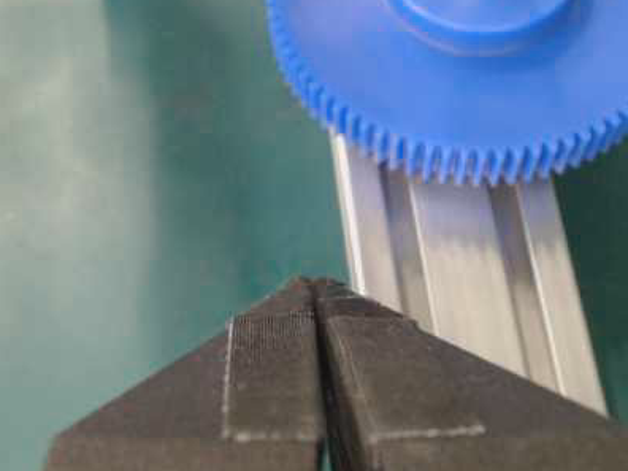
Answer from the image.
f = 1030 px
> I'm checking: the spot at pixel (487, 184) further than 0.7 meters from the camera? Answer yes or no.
no
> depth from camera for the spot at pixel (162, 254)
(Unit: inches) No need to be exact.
In camera coordinates, the spot at pixel (162, 254) has a depth of 12 inches.
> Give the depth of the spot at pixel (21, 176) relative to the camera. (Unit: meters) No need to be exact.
The range from the camera to the spot at pixel (21, 176) is 0.32 meters.
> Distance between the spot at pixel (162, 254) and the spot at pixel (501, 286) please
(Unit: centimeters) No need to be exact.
As the crow flies, the spot at pixel (162, 254) to the spot at pixel (501, 286) is 10 centimeters.
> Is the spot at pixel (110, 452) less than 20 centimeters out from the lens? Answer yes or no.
yes
